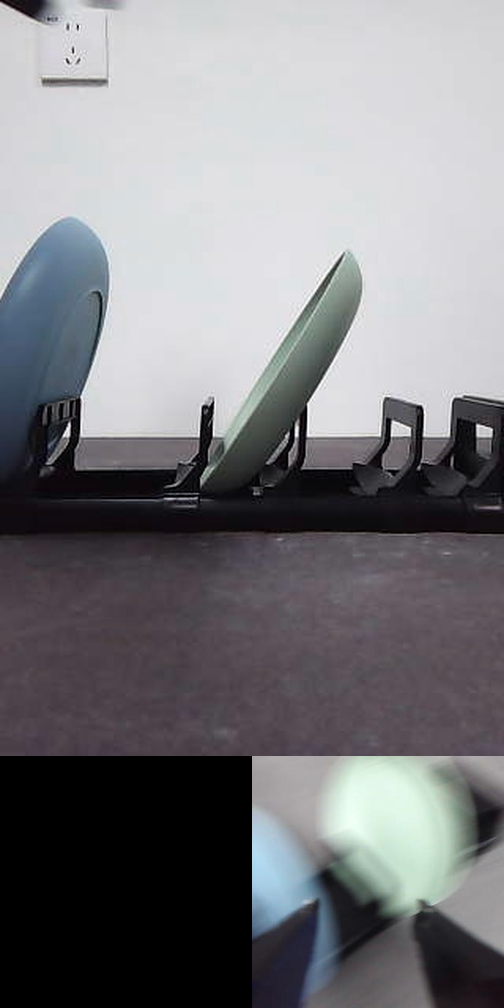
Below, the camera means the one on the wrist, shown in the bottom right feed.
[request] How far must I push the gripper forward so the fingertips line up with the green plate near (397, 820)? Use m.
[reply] 0.277 m in the pointing direction.
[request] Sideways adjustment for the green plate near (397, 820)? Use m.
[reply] Around 0.036 m to the right.
